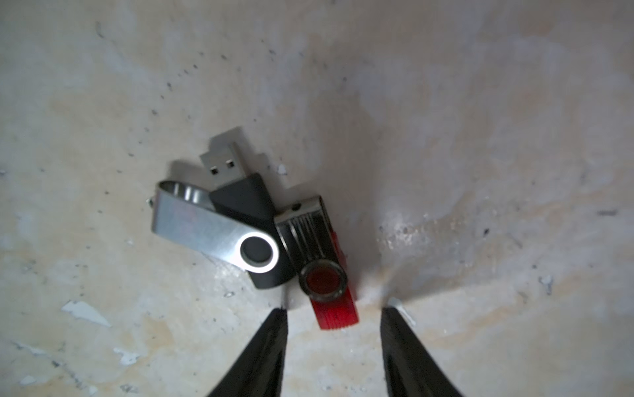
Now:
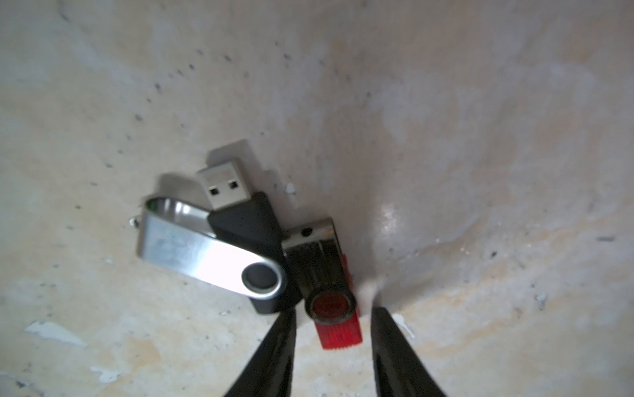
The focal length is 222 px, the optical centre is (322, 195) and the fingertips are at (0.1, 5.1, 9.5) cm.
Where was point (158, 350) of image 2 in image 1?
[171, 332]
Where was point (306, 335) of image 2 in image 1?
[306, 319]
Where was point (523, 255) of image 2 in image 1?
[518, 232]
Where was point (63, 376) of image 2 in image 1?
[91, 356]
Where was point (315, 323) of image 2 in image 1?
[310, 299]
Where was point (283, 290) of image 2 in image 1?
[277, 264]
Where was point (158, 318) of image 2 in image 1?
[171, 299]
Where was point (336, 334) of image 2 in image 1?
[332, 313]
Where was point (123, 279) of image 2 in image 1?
[142, 260]
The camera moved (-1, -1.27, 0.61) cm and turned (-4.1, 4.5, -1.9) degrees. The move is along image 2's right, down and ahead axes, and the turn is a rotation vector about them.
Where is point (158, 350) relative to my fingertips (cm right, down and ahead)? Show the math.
Same point in image 1: (171, 332)
Lens distortion: small
Without the rotation = (171, 332) rotated by (4.1, -4.5, 1.9) degrees = (147, 313)
Shift in y = 313 - 350 = -37 px
Pixels from centre = 313 - 195 = 118 px
Depth = (focal length · move down - pixels from centre · move ahead) / shift = (222 · (-1.27) - 118 · 0.61) / (-37) = (-281.94 - 71.98) / (-37) = -353.92 / (-37) = 9.6 cm
Right of the camera ≈ -7.1 cm
Down from the camera ≈ 6.3 cm
From the fingertips = (right, down, depth) - fingertips = (-7.1, 6.3, 9.6) - (0.1, 5.1, 9.5) = (-7.2, 1.2, 0.1) cm
Is that point where the fingertips would close? no
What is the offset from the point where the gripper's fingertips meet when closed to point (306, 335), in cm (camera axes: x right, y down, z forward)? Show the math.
Same point in image 1: (306, 319)
Lens distortion: small
Without the rotation = (306, 319) rotated by (4.1, -4.5, 1.9) degrees = (285, 299)
Shift in y = 299 - 335 = -36 px
Pixels from centre = 299 - 195 = 104 px
Depth = (focal length · move down - pixels from centre · move ahead) / shift = (222 · (-1.27) - 104 · 0.61) / (-36) = (-281.94 - 63.44) / (-36) = -345.38 / (-36) = 9.6 cm
Right of the camera ≈ -0.7 cm
Down from the camera ≈ 5.7 cm
From the fingertips = (right, down, depth) - fingertips = (-0.7, 5.7, 9.6) - (0.1, 5.1, 9.5) = (-0.8, 0.6, 0.1) cm
Is that point where the fingertips would close? yes
